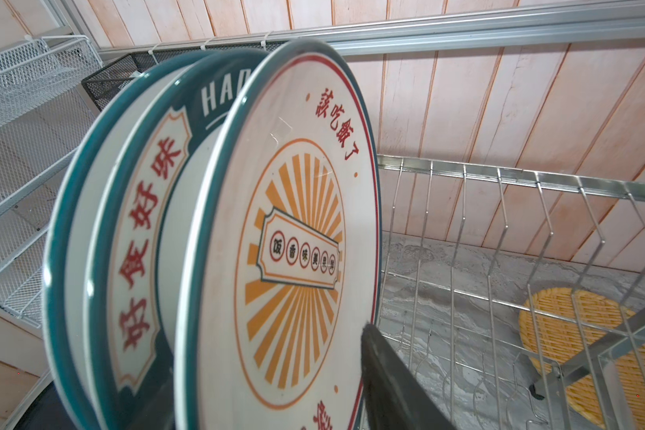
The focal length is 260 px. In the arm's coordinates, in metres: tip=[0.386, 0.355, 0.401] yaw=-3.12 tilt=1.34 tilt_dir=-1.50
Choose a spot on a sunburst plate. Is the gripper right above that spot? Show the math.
Sunburst plate: at (298, 243)
Spot straight below the gripper: (309, 388)
Gap right in the image ≈ 0.005 m (measured parallel to the ground, though from here the point appears left of the landing spot)
Gap up in the image ≈ 0.041 m
Image right, in the arm's axes = (cos(yaw), sin(yaw)) = (cos(-3.12), sin(-3.12)) = (-1.000, -0.022)
Image up, in the arm's axes = (-sin(yaw), cos(yaw)) = (0.022, -1.000)
Move = gap right × image right + gap up × image up = 0.005 × (-1.000, -0.022) + 0.041 × (0.022, -1.000) = (-0.004, -0.041) m
Goal = tip + move = (0.386, 0.355) + (-0.004, -0.041) = (0.382, 0.314) m
Length of the move = √((-0.004)² + (-0.041)²) = 0.041 m
Lined up (within 0.02 m)? 0.041 ≥ 0.02, so no
